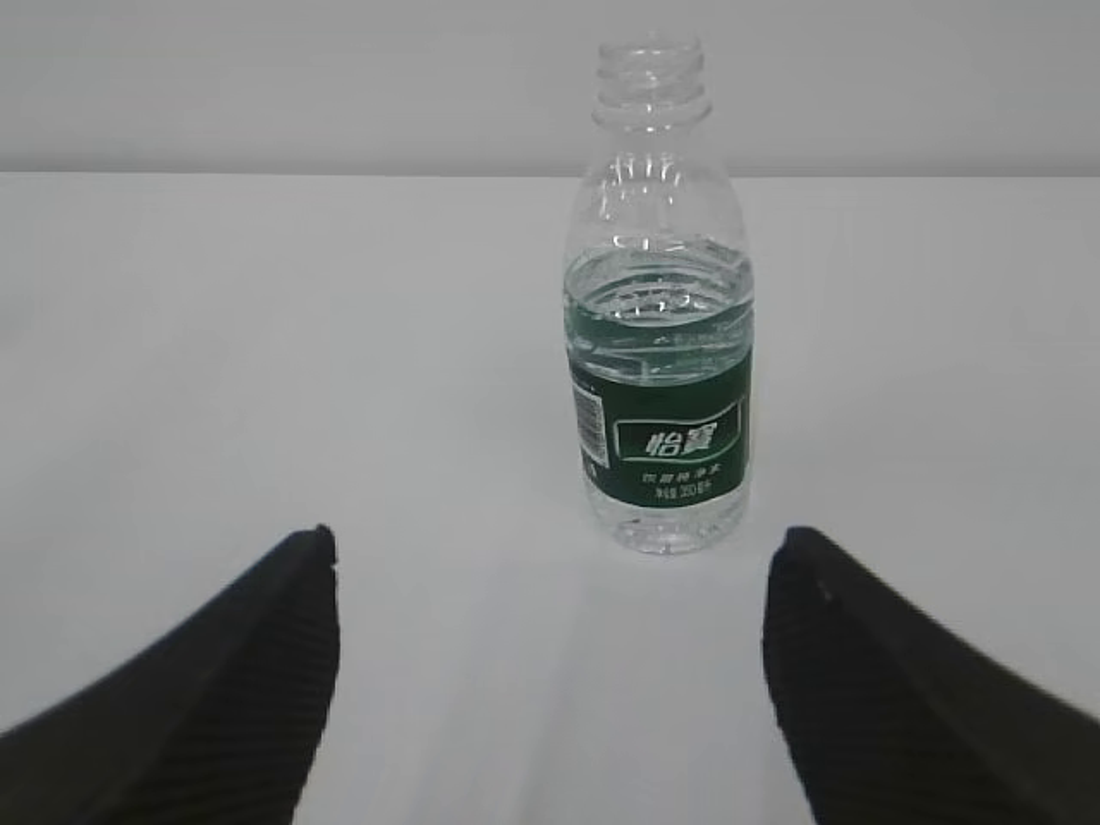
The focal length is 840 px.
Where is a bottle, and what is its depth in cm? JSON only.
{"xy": [660, 334], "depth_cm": 25.8}
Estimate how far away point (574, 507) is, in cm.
33.8
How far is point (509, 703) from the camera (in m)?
0.273
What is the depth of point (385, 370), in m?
0.427
